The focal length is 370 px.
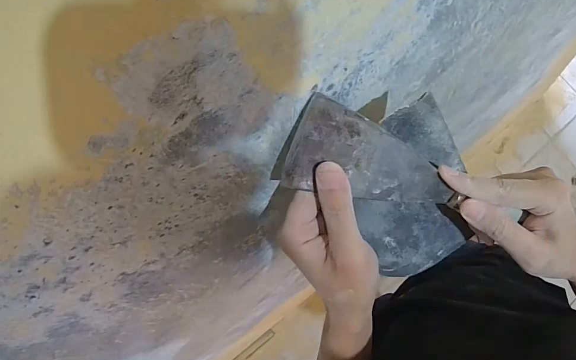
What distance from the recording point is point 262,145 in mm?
229

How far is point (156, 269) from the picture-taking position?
262 millimetres

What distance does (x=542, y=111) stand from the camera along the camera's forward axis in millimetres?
1312

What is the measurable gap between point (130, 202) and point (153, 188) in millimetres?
15

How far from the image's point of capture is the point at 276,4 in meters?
0.138

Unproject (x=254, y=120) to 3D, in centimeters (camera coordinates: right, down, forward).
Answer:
(-1.9, -3.2, 20.1)

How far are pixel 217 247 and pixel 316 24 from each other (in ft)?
0.711

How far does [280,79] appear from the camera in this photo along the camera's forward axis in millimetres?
186

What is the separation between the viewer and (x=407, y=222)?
27.3cm

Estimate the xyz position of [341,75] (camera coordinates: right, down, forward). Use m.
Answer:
(0.031, -0.065, 0.220)

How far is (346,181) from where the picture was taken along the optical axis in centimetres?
23.6

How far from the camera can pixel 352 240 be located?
245mm

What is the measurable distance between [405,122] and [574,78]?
168.2cm

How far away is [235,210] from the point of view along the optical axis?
0.282m

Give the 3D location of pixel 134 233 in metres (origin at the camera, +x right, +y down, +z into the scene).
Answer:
(-0.093, 0.029, 0.205)

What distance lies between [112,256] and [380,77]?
218mm
